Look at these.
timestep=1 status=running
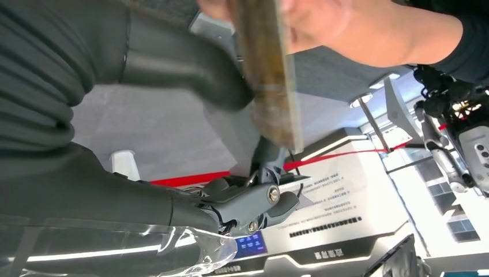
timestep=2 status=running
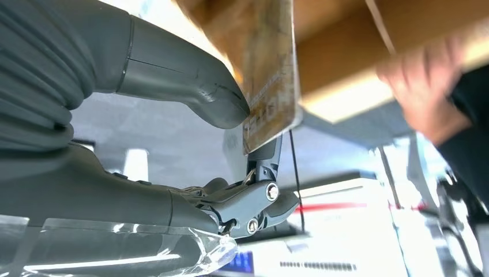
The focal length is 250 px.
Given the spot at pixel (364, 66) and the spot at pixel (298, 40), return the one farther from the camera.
spot at pixel (298, 40)

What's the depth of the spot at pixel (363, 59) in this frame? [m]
0.18

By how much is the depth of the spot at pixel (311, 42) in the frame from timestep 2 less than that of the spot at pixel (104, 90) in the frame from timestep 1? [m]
1.33

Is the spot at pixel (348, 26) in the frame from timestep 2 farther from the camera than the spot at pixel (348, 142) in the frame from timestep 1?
no

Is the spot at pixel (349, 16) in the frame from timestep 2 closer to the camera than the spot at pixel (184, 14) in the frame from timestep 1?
yes

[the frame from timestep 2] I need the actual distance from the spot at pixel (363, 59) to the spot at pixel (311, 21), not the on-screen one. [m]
0.05

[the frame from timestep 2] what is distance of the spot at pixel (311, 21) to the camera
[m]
0.20

